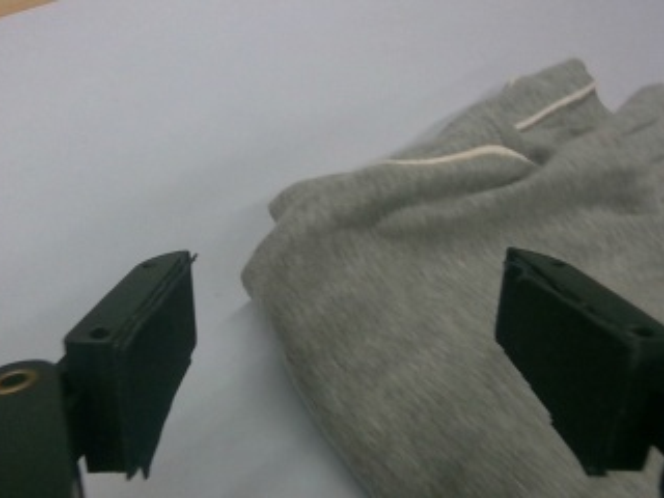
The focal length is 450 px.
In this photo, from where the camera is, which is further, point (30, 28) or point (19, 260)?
point (30, 28)

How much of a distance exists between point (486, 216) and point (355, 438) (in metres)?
0.094

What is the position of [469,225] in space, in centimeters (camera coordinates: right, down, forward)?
(4.8, -0.8, 16.1)

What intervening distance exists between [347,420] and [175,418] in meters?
0.059

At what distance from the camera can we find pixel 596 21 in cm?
28.5

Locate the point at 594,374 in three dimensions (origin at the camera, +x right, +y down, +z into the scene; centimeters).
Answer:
(4.0, 1.9, 7.1)

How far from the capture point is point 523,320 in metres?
0.089

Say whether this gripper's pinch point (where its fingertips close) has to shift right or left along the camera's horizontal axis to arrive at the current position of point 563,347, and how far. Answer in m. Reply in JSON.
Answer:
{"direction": "right", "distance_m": 0.036}

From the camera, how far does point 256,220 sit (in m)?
0.182

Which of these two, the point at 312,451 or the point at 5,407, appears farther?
the point at 312,451

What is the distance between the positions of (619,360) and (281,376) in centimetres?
10.4

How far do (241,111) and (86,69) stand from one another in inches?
3.39

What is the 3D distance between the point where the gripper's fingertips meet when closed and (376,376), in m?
0.027

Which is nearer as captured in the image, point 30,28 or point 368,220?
point 368,220

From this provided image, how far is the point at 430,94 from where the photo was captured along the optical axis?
234 mm

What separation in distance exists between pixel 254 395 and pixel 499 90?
0.648 feet

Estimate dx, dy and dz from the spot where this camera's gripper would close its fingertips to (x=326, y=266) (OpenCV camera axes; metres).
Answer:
(-0.005, -0.002, 0.022)

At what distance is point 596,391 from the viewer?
0.071m

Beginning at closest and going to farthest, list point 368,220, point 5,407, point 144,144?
1. point 5,407
2. point 368,220
3. point 144,144

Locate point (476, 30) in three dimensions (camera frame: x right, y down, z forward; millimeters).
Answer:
(85, -130, 270)

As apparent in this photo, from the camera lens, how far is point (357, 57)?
0.247 m

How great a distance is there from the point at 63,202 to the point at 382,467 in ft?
0.515

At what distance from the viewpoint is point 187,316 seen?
0.095m

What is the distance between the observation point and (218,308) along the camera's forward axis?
0.160 meters

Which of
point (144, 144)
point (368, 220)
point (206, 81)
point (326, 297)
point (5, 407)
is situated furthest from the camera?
point (206, 81)

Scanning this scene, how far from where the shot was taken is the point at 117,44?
0.236 m

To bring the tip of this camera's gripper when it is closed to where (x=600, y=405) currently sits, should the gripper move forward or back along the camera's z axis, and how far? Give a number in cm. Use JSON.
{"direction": "back", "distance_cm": 4.4}
